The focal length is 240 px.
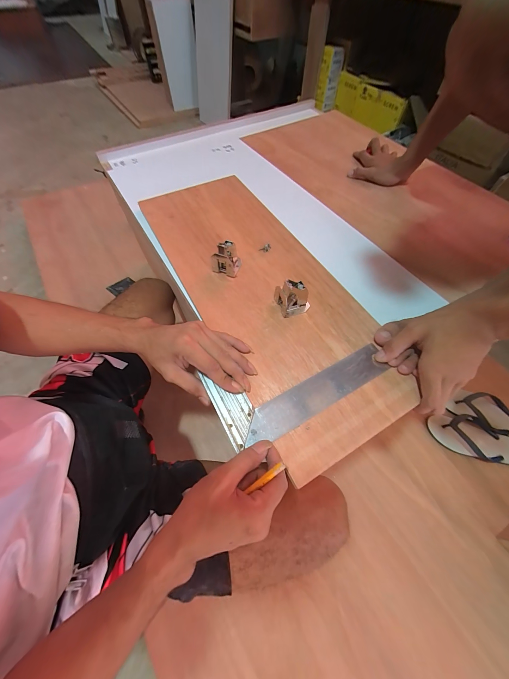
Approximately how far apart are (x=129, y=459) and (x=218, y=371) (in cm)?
21.5

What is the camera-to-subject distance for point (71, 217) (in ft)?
3.740

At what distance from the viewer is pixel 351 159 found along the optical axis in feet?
2.254

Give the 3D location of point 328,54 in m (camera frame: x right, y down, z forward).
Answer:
(0.375, -1.441, 1.219)

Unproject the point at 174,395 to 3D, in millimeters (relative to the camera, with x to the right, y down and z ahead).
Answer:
(-242, 171, 733)

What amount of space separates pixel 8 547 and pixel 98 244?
1.117 m

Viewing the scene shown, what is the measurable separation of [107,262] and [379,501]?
1.224m

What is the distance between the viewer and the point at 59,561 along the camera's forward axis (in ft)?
0.852

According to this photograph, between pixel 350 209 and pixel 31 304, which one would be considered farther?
pixel 350 209

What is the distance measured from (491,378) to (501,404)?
9.8 cm

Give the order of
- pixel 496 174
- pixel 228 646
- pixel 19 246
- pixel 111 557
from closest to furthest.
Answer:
1. pixel 111 557
2. pixel 228 646
3. pixel 496 174
4. pixel 19 246

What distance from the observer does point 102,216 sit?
1.129 m

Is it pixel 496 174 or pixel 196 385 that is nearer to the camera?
pixel 196 385

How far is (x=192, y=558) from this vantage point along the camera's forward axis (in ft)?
0.750

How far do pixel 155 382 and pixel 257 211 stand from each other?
0.549 metres

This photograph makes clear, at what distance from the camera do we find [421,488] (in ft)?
2.033

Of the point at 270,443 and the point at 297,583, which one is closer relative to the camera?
the point at 270,443

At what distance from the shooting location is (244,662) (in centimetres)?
49.0

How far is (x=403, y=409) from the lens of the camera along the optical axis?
31.8cm

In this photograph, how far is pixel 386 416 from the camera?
313 mm

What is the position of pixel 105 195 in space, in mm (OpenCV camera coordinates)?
(-693, -670, 1119)

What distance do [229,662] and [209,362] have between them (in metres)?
0.657

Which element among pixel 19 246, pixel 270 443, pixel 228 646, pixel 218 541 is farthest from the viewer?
pixel 19 246
